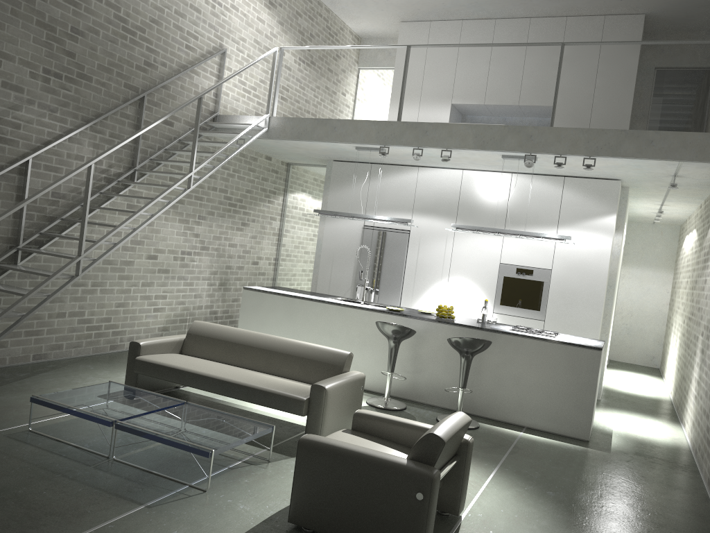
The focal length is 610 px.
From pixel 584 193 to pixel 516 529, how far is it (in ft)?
17.6

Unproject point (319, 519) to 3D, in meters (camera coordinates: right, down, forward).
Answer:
(-0.20, 1.43, 3.47)

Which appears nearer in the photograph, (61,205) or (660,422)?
(61,205)

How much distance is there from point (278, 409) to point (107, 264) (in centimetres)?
348

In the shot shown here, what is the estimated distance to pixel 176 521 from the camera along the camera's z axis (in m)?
3.47

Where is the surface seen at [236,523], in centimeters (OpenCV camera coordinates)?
(-68, 148, 354)

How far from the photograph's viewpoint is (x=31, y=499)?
3511 millimetres

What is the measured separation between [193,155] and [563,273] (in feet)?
16.4

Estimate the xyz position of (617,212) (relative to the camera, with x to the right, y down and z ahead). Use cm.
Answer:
(356, -74, 834)

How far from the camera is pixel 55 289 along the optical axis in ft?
22.0

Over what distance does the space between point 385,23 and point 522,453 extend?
29.1 ft

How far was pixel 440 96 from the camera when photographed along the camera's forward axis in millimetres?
11205

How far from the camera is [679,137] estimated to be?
6392 millimetres

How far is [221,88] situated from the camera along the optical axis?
8.73 m

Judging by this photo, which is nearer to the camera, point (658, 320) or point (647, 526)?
point (647, 526)

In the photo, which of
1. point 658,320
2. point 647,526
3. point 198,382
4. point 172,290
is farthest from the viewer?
point 658,320

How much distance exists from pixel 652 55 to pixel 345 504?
1008 cm

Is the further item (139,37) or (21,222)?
(139,37)

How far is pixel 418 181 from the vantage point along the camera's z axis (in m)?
9.10

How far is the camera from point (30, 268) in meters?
6.02

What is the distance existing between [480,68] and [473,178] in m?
3.17

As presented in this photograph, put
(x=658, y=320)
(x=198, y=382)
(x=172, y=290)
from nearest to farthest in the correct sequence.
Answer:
(x=198, y=382) → (x=172, y=290) → (x=658, y=320)

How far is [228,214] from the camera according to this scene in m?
9.38
